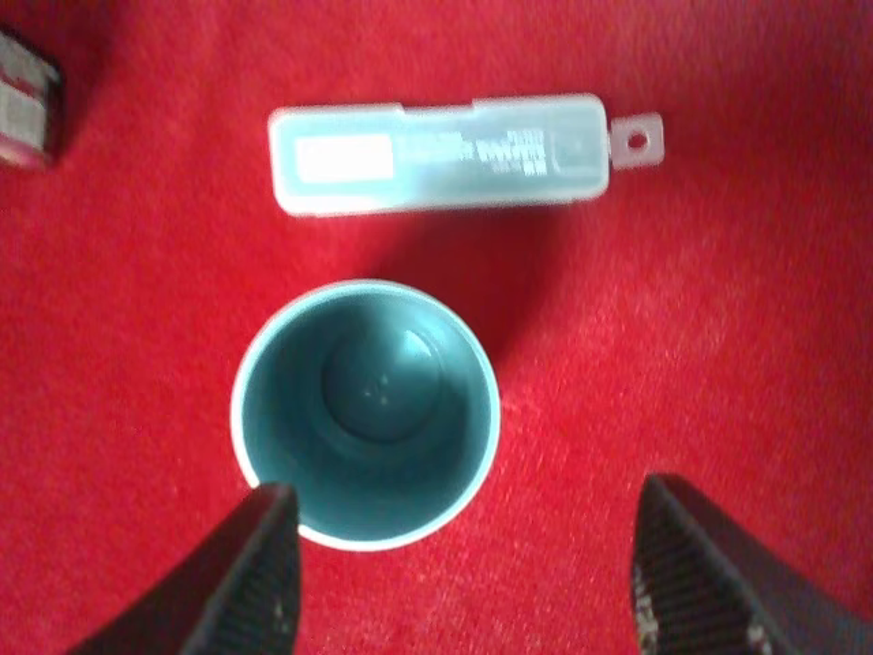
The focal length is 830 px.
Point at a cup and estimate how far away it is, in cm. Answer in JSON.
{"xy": [364, 403], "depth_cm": 32.2}
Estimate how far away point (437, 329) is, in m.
0.284
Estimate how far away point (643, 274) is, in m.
0.324
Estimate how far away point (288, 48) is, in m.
0.314
